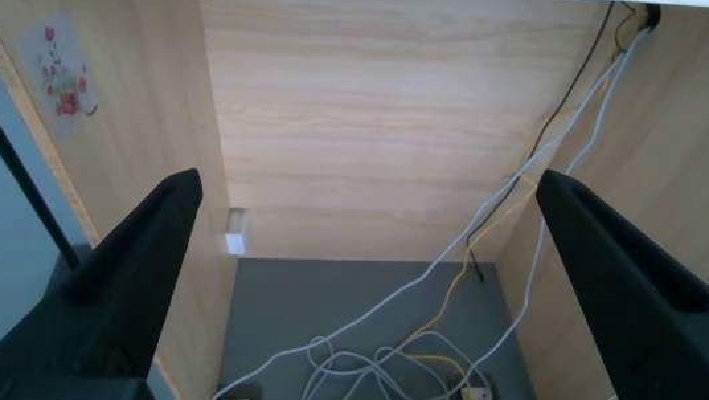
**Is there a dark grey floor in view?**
yes

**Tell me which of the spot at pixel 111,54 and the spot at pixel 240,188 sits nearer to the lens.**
spot at pixel 111,54

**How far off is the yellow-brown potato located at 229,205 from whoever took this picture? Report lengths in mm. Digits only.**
not visible

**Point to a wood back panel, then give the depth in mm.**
355,100, 912 mm

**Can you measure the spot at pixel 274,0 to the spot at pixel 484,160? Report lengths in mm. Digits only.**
589

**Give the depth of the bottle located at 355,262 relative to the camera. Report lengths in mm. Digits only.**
not in the image

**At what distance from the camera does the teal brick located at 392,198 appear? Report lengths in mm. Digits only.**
teal brick not found

